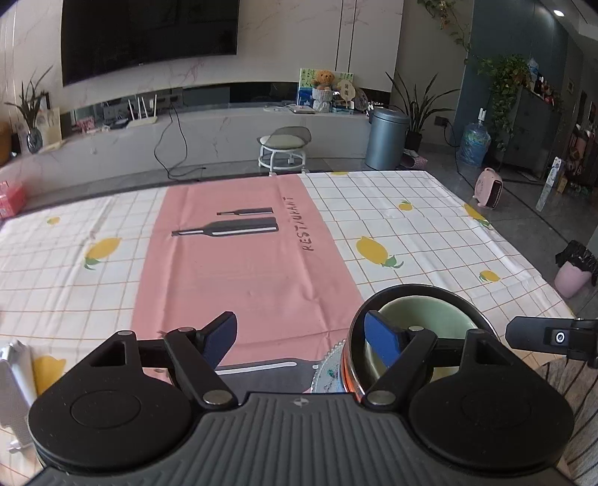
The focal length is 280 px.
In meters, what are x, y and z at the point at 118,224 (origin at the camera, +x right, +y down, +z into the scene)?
(-0.331, -0.045, 0.431)

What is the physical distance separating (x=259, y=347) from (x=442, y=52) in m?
2.533

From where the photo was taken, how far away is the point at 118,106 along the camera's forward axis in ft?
4.572

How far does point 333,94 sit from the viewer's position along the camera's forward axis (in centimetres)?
167.1

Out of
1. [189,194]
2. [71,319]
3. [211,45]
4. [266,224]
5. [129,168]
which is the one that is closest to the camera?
[71,319]

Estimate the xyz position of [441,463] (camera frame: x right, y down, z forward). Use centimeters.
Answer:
(2.7, 4.1, 3.6)

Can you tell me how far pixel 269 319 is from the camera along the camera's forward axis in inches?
12.37

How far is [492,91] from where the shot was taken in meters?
1.871

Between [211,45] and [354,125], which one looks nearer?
[211,45]

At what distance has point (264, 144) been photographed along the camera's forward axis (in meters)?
1.415

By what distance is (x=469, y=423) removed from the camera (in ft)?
0.143

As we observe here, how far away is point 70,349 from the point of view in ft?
0.777

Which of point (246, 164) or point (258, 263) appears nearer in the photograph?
point (258, 263)

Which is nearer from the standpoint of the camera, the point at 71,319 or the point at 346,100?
the point at 71,319

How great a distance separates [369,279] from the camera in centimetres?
38.0

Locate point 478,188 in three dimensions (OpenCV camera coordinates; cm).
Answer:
(118.0, -40.1, 154.6)

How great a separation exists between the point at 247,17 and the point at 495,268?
1.847 meters

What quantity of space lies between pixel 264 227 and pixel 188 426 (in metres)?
0.411

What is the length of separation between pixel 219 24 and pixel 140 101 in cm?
70.1

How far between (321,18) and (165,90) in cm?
114.2

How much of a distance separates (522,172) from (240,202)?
10.947 feet

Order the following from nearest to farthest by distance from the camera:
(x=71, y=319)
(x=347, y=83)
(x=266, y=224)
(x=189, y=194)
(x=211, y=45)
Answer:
(x=71, y=319) < (x=266, y=224) < (x=189, y=194) < (x=211, y=45) < (x=347, y=83)

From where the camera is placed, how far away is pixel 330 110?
1709 millimetres
